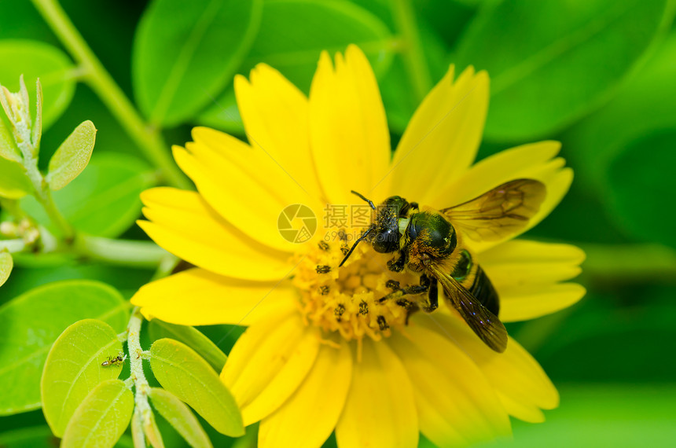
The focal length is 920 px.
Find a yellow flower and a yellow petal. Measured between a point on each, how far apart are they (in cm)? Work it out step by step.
Yellow flower: pixel (339, 307), depth ~ 6.8 cm
Yellow petal: pixel (211, 299), depth ~ 6.3 cm
Difference across the image ~ 0.9 cm
Depth difference = 6.8 - 6.3 = 0.5 cm
Distance = sqrt(difference across the image**2 + depth difference**2) = sqrt(0.9**2 + 0.5**2) = 1.0 cm
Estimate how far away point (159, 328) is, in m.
0.059
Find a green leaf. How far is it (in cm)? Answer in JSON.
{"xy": [100, 196], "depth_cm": 7.4}
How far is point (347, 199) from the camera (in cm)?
7.1
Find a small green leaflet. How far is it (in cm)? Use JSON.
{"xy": [76, 369], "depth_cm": 5.5}
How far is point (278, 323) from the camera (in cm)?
6.7
